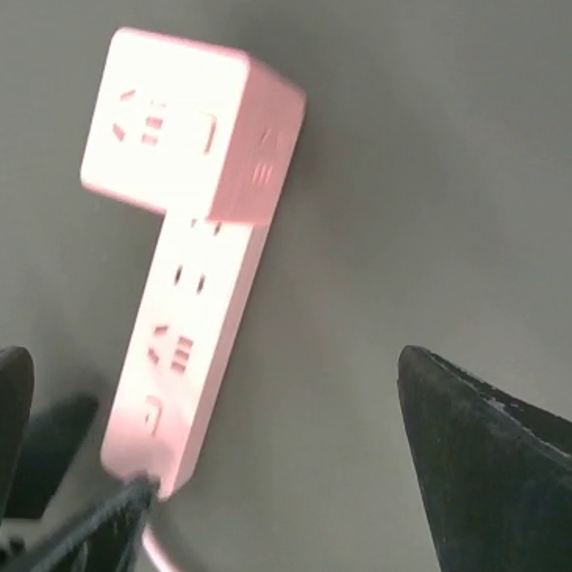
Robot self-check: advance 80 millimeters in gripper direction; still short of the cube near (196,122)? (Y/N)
Y.
